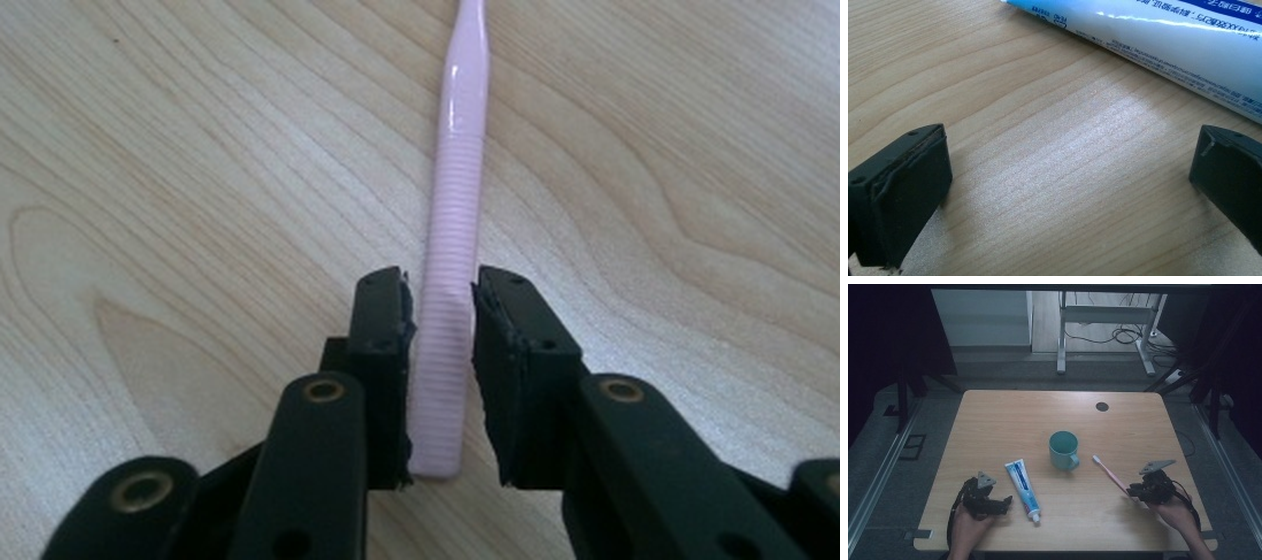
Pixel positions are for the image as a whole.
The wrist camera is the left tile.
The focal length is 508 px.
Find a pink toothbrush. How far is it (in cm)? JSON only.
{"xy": [456, 211], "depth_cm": 13.3}
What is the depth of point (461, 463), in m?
0.120
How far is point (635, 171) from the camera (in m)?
0.138
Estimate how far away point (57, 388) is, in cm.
13.4
